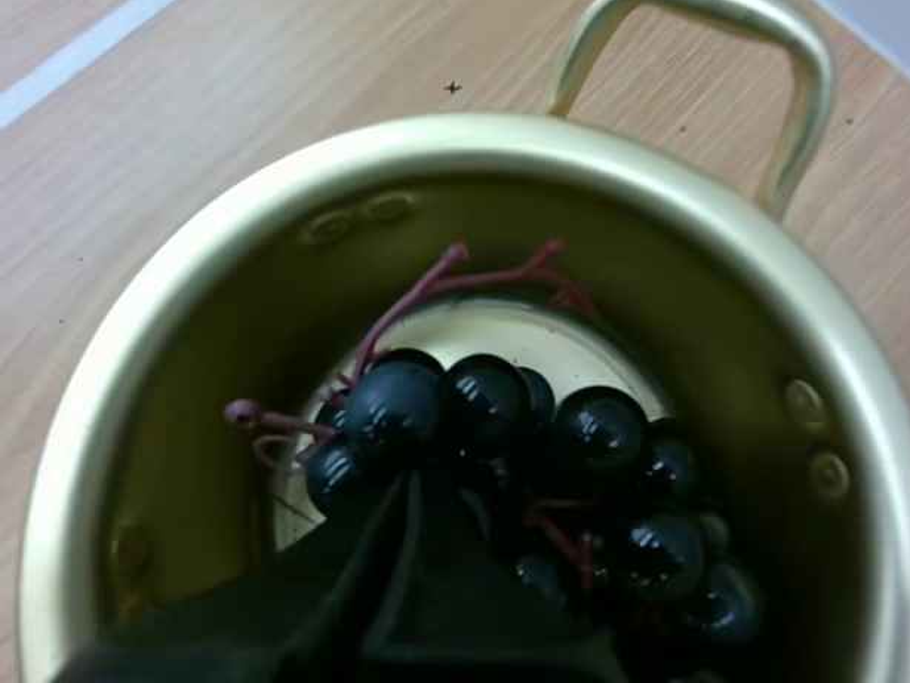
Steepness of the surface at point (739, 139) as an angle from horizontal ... 0 deg
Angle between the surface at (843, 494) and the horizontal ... 79 deg
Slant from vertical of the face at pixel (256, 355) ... 11 deg
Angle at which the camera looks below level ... 79 deg
